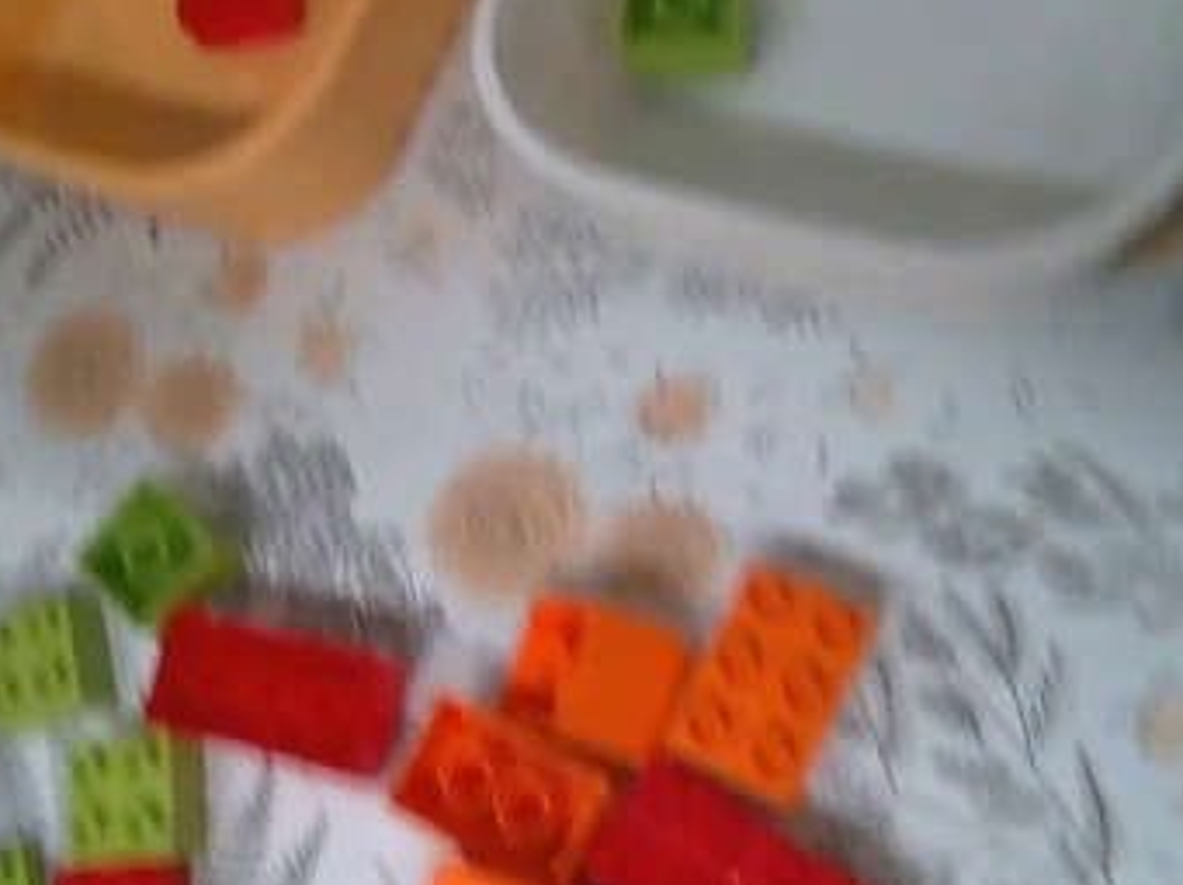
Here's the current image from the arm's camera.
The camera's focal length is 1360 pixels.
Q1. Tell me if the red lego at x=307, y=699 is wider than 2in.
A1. No

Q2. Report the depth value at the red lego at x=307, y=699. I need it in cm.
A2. 34.1

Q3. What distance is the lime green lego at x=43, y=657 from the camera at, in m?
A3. 0.372

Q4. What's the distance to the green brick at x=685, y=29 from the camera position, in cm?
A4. 35.1

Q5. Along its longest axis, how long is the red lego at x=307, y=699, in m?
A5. 0.066

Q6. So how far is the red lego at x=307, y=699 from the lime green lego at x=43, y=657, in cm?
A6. 8.2

